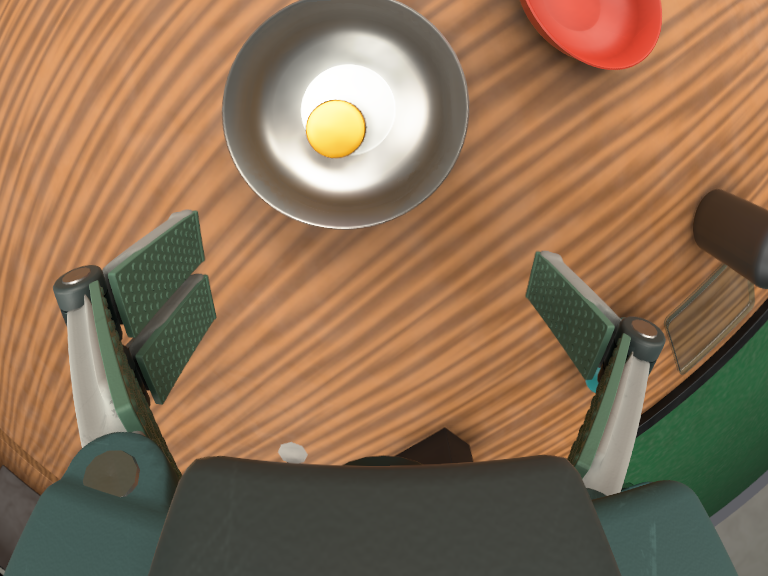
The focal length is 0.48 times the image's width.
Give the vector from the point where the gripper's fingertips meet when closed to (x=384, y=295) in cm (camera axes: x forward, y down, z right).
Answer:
(18.1, 1.6, 0.8)

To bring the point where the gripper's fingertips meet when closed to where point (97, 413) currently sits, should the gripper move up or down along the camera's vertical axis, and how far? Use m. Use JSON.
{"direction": "down", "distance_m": 0.035}

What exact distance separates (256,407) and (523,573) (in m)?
0.47

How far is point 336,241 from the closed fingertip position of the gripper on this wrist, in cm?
16.2

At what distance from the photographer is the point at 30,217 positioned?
0.30 metres

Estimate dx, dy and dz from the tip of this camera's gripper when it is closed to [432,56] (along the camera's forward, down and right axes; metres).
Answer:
(0.050, -0.156, 0.042)

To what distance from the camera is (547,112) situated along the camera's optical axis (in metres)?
0.28

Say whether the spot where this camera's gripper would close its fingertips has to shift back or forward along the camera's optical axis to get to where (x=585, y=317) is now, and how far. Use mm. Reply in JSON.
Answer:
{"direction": "back", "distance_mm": 46}

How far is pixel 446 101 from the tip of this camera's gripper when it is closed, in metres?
0.15

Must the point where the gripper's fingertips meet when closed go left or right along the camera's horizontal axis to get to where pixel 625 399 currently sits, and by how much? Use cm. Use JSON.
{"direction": "right", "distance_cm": 7.9}

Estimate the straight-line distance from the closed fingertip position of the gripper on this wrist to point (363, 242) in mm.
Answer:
159

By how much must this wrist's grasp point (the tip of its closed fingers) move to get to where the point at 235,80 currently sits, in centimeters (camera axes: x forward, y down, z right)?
(3.8, -13.5, -9.6)

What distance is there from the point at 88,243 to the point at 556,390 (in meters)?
0.59

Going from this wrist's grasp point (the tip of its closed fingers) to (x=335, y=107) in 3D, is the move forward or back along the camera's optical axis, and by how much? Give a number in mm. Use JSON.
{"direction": "forward", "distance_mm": 73}

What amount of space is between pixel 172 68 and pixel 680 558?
389 mm

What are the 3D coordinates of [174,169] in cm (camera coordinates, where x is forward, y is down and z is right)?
(29.0, -10.9, -19.3)

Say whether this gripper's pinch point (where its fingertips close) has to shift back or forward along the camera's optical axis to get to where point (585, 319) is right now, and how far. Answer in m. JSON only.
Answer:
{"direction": "back", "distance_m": 0.046}

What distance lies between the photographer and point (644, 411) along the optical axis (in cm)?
47.0

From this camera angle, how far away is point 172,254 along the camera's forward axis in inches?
5.36

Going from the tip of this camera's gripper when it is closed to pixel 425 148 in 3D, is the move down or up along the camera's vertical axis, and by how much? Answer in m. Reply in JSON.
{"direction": "up", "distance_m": 0.099}
